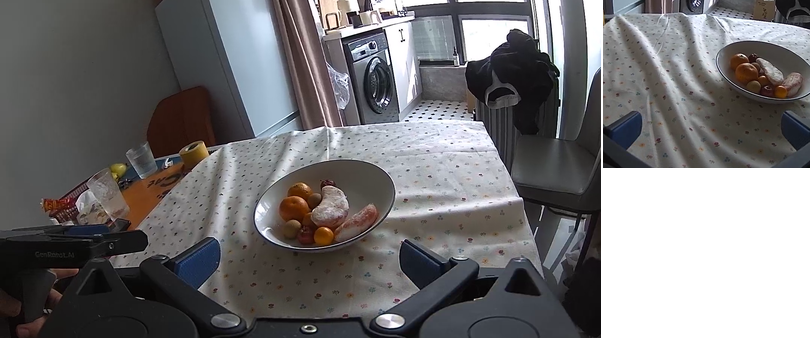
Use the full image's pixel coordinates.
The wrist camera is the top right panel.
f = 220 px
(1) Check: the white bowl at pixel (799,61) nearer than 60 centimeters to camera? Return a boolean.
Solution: True
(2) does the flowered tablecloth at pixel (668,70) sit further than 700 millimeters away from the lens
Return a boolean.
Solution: False
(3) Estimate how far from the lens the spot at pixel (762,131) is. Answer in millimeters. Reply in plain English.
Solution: From where the picture was taken, the spot at pixel (762,131) is about 339 millimeters away.
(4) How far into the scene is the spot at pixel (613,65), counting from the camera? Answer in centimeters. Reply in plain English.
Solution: In this image, the depth of the spot at pixel (613,65) is roughly 43.5 centimeters.
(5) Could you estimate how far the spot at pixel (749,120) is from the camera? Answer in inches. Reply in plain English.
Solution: From the viewpoint of this photo, the spot at pixel (749,120) is 13.9 inches away.
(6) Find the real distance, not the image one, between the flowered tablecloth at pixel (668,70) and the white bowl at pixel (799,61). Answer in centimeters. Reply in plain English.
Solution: The segment joining the flowered tablecloth at pixel (668,70) and the white bowl at pixel (799,61) has a length of 29.0 centimeters.
